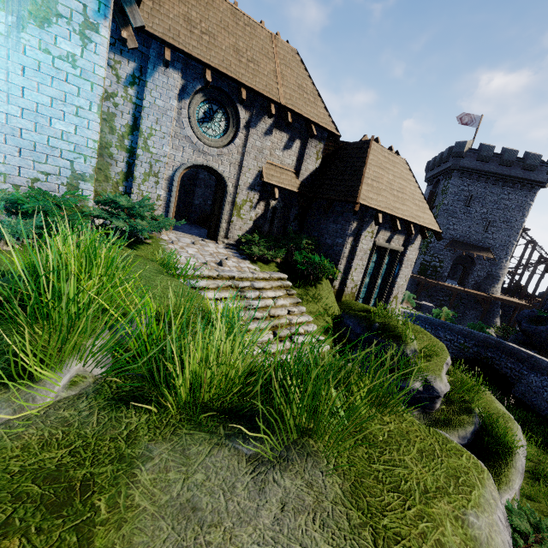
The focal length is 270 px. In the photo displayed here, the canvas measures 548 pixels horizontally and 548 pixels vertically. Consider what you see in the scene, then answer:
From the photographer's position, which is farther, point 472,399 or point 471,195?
point 471,195

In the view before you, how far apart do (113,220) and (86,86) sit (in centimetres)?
285

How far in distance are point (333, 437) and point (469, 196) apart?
4177 centimetres

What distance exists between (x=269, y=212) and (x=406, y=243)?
7.31 m

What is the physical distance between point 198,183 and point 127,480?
52.3 feet

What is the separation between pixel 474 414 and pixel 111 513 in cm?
970

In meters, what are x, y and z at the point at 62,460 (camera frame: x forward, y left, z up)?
(1.50, 1.16, -1.02)

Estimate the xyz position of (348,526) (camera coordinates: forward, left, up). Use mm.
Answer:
(1419, -388, -1306)

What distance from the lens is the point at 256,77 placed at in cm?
1043

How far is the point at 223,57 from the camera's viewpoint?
9.66m

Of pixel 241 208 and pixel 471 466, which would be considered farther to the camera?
pixel 241 208

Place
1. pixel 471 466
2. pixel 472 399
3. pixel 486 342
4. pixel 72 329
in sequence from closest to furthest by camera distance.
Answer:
pixel 471 466, pixel 72 329, pixel 472 399, pixel 486 342

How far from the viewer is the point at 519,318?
67.4 ft

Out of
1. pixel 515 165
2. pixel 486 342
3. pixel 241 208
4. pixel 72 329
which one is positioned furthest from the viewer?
pixel 515 165

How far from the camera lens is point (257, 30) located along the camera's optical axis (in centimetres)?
1129

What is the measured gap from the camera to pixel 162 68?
8781 mm

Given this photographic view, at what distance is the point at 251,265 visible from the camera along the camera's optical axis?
9953 millimetres

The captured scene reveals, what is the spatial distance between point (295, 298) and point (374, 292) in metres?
5.93

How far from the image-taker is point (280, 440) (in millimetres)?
1845

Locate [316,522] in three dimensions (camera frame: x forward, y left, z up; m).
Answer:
(1.41, -0.22, -1.28)

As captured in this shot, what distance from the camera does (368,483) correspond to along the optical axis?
5.56 feet

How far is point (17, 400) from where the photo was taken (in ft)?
5.79
